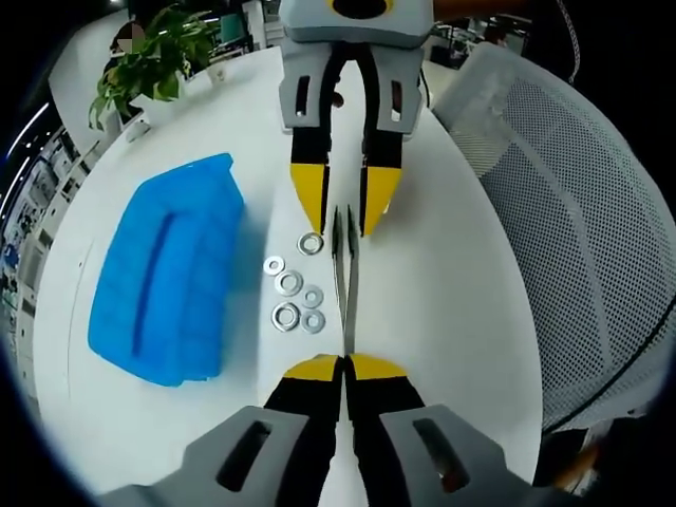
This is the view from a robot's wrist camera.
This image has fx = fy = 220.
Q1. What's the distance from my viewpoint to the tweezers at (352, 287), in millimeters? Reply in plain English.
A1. 146 millimetres or so.

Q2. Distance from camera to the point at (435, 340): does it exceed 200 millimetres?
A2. No.

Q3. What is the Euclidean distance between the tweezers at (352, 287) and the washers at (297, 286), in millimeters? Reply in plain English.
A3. Close to 37 millimetres.

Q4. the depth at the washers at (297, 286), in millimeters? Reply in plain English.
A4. Somewhere near 147 millimetres.

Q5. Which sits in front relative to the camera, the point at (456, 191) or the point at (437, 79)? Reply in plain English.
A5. I'd say the point at (456, 191).

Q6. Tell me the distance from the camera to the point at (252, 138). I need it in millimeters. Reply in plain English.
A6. The camera is 249 millimetres from the point at (252, 138).

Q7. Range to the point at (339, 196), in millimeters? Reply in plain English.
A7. I'd estimate 186 millimetres.

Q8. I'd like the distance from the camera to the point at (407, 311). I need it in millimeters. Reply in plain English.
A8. It's roughly 136 millimetres from the lens.

